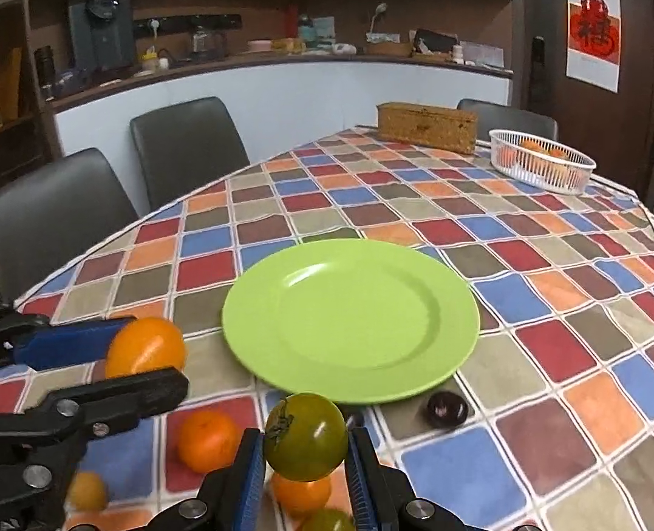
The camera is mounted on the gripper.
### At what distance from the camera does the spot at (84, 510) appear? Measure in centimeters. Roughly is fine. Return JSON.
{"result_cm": 16}

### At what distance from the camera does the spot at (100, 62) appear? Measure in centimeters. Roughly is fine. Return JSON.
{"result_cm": 106}

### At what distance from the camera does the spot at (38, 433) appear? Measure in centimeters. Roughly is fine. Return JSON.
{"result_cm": 7}

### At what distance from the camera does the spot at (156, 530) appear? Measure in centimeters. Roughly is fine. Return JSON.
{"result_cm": 6}

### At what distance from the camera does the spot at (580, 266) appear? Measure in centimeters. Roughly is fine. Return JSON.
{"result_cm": 41}

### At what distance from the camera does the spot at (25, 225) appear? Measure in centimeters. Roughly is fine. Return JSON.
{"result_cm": 65}

